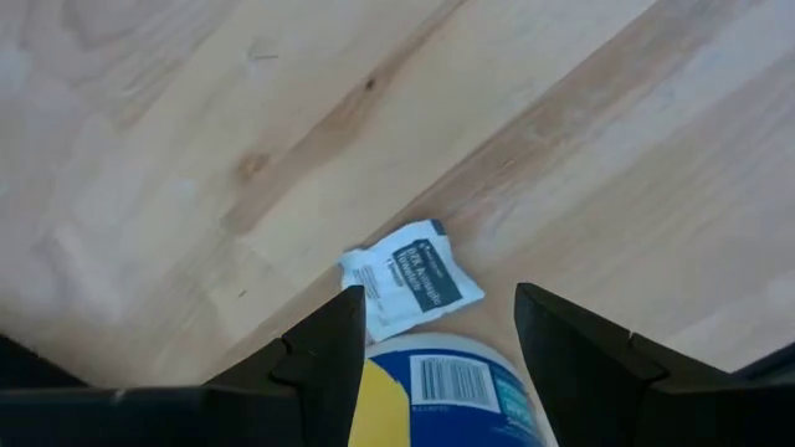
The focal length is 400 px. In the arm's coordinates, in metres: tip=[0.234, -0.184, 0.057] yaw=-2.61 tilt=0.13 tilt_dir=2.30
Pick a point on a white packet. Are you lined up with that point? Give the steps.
White packet: at (420, 287)
Going straight down, the gripper lands at: (422, 205)
Offset right in the picture ≈ 0.000 m
Offset up in the picture ≈ -0.037 m
Picture right, in the arm's axes = (cos(yaw), sin(yaw)) = (cos(-2.61), sin(-2.61)) = (-0.862, -0.507)
Picture up, in the arm's axes = (-sin(yaw), cos(yaw)) = (0.507, -0.862)
Move = offset right * picture right + offset up * picture up = 0.000 * (-0.862, -0.507) + (-0.037) * (0.507, -0.862) = (-0.019, 0.032) m
New position = tip + move = (0.234, -0.184) + (-0.019, 0.032) = (0.215, -0.152) m
Distance to move = sqrt((-0.019)^2 + 0.032^2) = 0.037 m
Lined up (within 0.02 m)? 0.037 >= 0.02, so no
